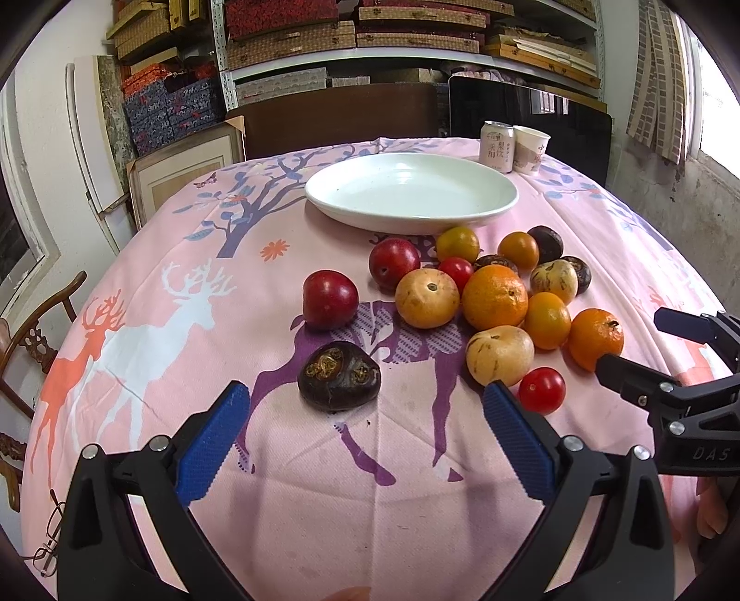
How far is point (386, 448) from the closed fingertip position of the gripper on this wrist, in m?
0.04

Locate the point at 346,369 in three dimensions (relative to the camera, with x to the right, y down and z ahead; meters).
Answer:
(-0.011, 0.035, 0.154)

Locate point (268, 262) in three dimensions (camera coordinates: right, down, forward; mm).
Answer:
(-97, -42, 268)

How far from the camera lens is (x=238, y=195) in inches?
16.53

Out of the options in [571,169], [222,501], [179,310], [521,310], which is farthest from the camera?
[571,169]

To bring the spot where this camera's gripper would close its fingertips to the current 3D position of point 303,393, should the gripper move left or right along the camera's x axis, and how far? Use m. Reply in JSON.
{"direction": "left", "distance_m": 0.035}

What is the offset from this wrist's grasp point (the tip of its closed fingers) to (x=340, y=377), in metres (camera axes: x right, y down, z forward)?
(-0.014, 0.004, 0.020)

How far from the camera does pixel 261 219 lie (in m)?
0.34

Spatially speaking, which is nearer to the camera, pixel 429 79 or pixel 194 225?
pixel 194 225

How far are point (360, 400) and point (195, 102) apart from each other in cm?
147.3

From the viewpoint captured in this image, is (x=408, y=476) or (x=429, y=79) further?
(x=429, y=79)

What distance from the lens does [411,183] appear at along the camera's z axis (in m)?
0.38

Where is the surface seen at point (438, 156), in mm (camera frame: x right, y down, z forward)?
(116, -238, 399)

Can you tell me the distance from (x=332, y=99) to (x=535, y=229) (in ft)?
3.60

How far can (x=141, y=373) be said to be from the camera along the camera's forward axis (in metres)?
0.17

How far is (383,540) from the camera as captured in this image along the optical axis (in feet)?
0.33

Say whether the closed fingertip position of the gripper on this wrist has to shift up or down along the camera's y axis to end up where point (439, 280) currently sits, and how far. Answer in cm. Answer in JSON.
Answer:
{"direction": "up", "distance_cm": 5.1}

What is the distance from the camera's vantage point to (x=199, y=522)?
4.00 inches

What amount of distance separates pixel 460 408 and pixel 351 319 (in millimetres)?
101

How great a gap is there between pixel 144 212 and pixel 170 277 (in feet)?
4.03

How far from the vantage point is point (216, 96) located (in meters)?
0.90

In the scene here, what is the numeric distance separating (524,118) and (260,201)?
3.937 ft

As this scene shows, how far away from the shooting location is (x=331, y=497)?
0.394ft

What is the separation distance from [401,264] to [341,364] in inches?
3.50

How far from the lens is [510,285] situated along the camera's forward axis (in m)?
0.17

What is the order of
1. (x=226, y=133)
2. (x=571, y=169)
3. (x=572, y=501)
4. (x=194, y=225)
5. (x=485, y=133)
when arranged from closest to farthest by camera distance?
(x=572, y=501) < (x=194, y=225) < (x=485, y=133) < (x=571, y=169) < (x=226, y=133)

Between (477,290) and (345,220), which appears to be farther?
(345,220)
